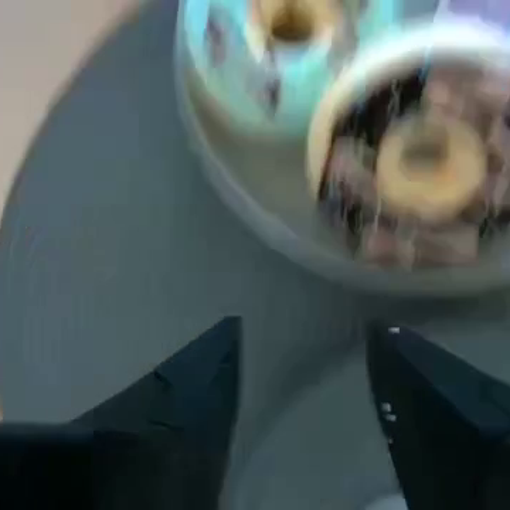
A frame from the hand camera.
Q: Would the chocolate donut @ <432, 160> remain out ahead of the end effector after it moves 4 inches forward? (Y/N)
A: N.
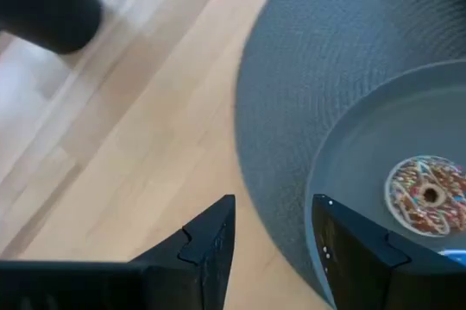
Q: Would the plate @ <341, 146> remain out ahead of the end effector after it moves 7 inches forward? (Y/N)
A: N.
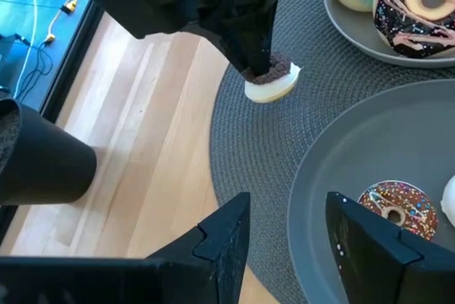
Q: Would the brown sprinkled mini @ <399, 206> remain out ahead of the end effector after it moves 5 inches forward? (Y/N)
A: N.
